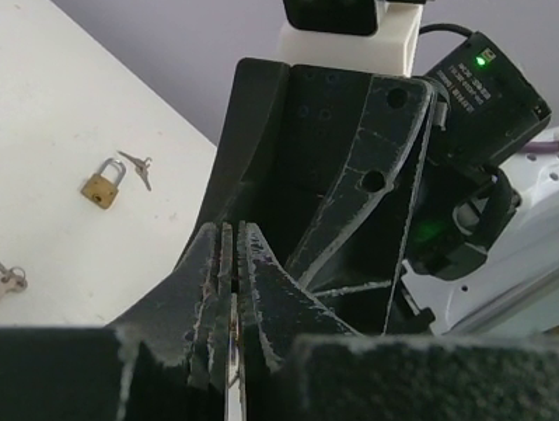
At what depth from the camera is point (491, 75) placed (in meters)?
0.272

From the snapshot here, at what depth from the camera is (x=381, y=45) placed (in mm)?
225

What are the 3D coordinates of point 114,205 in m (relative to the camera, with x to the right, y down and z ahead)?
(-0.163, -0.005, 0.532)

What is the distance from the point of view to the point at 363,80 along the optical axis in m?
0.212

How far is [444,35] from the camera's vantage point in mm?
681

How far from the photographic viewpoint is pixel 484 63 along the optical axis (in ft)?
0.894

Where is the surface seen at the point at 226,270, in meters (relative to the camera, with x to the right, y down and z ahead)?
(-0.011, 0.012, 0.109)

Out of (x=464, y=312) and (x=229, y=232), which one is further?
(x=464, y=312)

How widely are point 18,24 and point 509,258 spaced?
58.1 cm

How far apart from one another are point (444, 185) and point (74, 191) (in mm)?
342

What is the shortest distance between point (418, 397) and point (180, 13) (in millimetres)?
763

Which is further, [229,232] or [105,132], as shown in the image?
[105,132]

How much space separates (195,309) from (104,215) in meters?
0.453

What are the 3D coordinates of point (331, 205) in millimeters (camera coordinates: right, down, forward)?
(17, -2, 191)

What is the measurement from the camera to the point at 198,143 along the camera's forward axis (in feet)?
2.401

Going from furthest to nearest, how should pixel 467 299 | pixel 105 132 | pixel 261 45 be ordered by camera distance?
pixel 261 45 → pixel 105 132 → pixel 467 299

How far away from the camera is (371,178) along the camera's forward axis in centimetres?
19.8

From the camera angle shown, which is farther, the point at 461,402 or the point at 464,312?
the point at 464,312

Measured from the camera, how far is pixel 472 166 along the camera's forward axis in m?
0.298

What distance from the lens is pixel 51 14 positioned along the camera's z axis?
2.231 feet

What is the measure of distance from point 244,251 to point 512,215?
0.280 metres

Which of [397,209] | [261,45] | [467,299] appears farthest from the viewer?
[261,45]

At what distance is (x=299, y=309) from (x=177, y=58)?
28.36 inches
